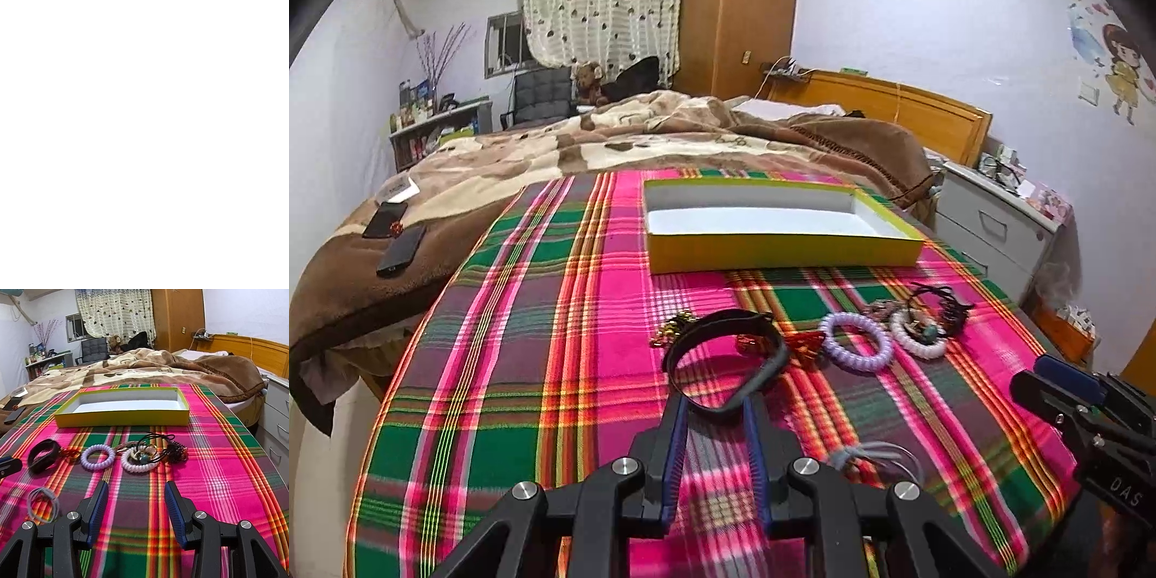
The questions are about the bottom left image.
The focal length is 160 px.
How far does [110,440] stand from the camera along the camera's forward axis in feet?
0.884

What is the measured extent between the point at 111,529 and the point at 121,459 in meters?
0.103

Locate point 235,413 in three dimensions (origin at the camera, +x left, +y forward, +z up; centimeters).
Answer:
(-47.8, 72.6, 11.2)

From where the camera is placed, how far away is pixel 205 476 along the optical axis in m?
0.193

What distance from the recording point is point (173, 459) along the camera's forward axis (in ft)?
0.703

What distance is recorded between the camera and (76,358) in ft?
7.552

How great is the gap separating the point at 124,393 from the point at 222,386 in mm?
591

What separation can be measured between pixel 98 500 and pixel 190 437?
214 millimetres

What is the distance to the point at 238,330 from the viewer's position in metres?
1.178

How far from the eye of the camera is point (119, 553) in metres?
0.111

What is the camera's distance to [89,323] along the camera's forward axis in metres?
2.110

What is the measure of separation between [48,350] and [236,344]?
285.3cm

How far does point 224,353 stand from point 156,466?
1662mm

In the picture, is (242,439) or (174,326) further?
(174,326)

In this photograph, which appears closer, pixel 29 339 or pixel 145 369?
pixel 145 369

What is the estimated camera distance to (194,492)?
172 mm

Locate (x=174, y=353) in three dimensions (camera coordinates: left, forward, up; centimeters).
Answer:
(-40.7, 187.4, 105.9)

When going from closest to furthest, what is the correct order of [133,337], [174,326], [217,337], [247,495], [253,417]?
[247,495] → [253,417] → [217,337] → [174,326] → [133,337]

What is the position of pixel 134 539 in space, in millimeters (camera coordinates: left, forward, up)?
(9, 125, -100)

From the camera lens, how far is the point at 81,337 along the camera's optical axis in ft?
7.466

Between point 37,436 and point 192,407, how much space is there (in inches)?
14.70

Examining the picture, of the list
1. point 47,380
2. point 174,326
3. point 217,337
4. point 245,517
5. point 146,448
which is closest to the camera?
point 245,517

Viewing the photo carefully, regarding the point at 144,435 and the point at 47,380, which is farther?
the point at 47,380
